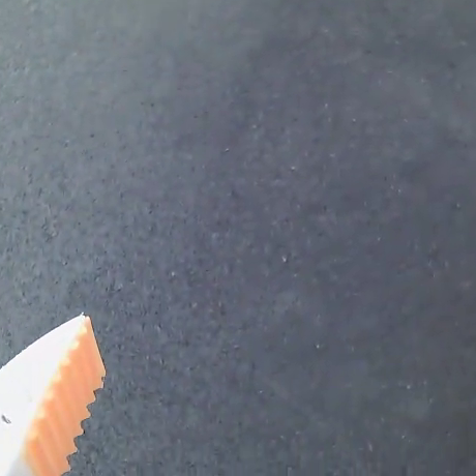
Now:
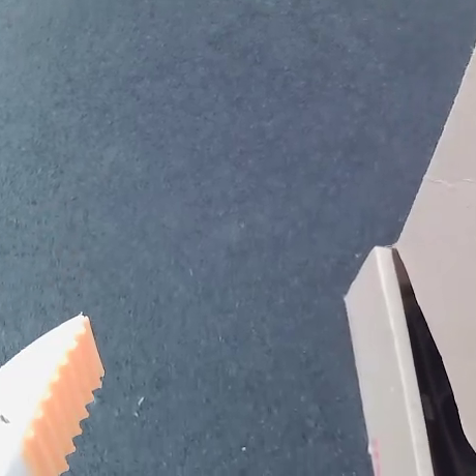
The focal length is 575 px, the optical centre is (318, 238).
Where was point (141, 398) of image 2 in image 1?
out of view
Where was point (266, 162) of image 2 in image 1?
[462, 332]
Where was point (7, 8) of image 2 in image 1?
[145, 80]
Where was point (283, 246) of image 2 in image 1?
[472, 427]
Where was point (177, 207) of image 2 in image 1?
[363, 375]
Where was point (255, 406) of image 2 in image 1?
out of view
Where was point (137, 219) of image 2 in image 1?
[316, 384]
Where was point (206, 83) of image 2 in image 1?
[399, 227]
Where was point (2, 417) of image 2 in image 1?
on the gripper
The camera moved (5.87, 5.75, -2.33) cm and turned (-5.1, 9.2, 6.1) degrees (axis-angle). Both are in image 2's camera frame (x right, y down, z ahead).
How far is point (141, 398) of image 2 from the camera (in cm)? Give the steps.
Match in image 1: out of view, so can't triangulate
Depth by eye ≈ 25.9 cm
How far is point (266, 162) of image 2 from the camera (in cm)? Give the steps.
Match in image 1: (462, 332)
Lens distortion: too large to triangulate
Depth by eye ≈ 30.9 cm
